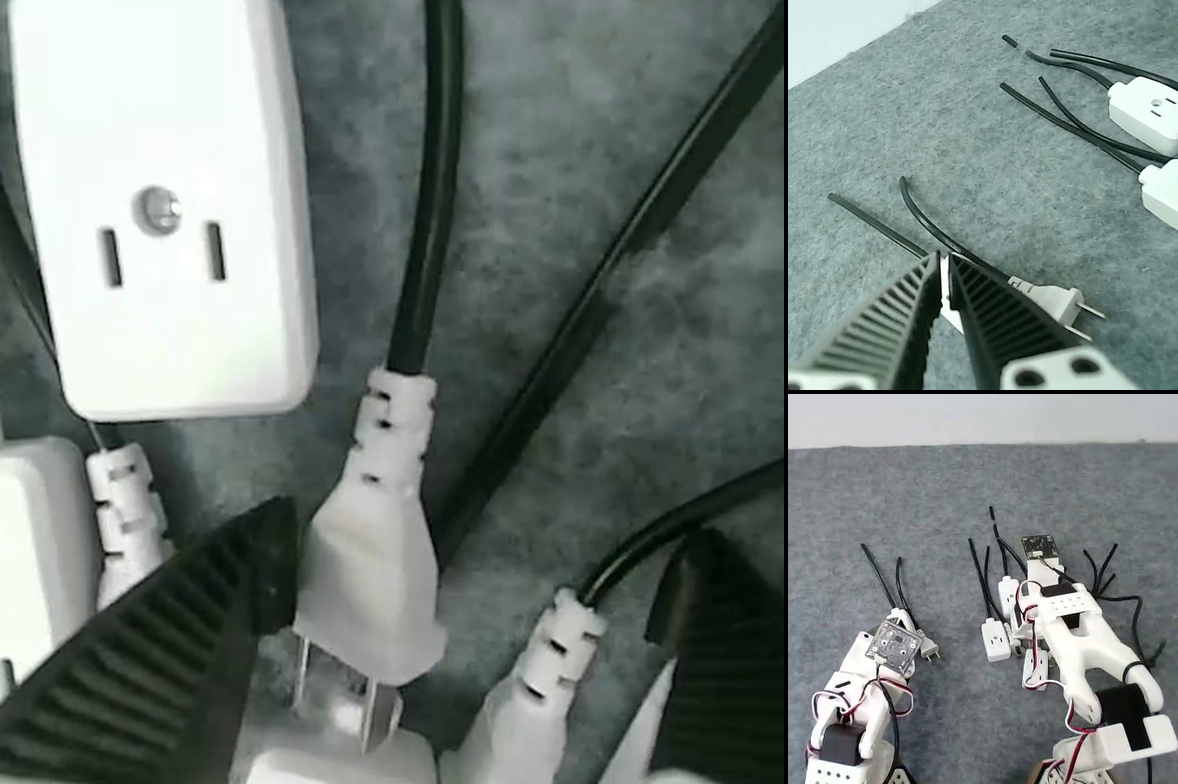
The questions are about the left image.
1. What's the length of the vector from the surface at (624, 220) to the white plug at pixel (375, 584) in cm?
5.9
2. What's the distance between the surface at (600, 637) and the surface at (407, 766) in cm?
3.5
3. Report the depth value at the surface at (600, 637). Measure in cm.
12.8
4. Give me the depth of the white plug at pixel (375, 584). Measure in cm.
11.1
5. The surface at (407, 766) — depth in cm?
11.9
